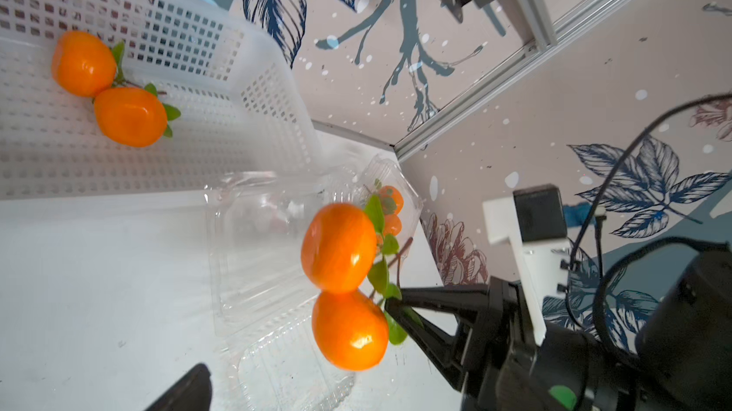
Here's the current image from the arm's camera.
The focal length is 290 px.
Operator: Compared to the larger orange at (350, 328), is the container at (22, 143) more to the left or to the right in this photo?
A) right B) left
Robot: B) left
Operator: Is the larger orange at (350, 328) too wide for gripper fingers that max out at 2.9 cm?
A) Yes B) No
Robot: A) Yes
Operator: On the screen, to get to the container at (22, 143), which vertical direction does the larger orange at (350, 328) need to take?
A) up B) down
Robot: A) up
